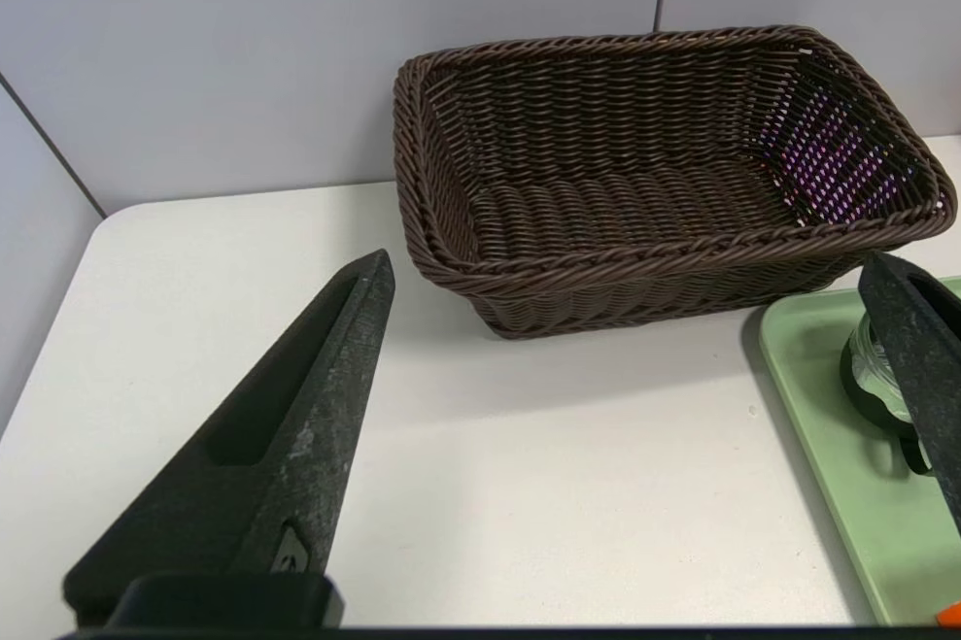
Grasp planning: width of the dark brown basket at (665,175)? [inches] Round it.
7 inches
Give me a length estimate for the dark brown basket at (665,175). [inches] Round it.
12 inches
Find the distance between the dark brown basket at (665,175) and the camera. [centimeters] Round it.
47 centimeters
